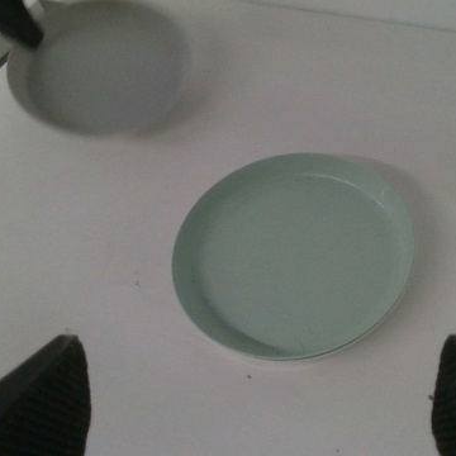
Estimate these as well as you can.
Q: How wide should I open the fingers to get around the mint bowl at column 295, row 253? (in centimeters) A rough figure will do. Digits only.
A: 18
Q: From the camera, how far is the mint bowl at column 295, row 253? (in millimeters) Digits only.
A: 453
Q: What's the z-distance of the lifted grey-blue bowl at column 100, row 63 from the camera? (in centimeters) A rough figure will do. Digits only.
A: 60
